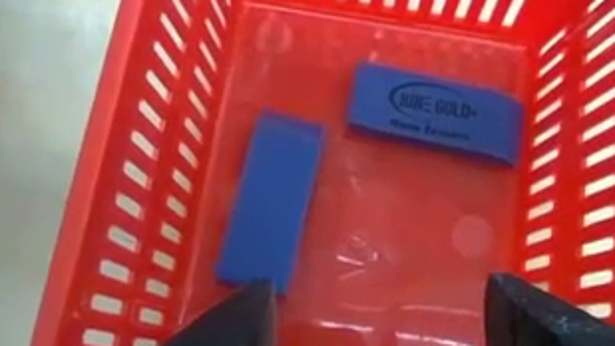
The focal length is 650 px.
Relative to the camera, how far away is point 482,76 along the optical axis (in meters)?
0.194

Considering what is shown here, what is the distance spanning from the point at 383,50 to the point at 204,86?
0.055 m

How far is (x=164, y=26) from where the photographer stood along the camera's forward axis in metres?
0.150

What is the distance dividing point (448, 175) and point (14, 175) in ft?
0.400

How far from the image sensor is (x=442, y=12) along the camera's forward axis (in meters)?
0.192

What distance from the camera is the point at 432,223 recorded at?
18.1cm

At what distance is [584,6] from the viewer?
0.170m

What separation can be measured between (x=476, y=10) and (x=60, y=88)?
4.83 inches

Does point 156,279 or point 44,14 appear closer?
point 156,279

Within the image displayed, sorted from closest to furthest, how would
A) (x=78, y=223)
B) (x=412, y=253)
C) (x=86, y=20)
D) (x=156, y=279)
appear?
(x=78, y=223)
(x=156, y=279)
(x=412, y=253)
(x=86, y=20)

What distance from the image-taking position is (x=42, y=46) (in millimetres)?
197

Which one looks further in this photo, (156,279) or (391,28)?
(391,28)

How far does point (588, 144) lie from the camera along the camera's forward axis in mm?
155

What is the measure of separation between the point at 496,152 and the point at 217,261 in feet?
0.272

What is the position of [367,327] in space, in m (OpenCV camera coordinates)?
(0.016, 0.041, 0.172)

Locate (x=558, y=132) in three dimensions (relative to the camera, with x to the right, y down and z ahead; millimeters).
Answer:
(66, -11, 171)

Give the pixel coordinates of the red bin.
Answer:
(614, 146)

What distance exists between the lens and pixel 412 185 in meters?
0.184
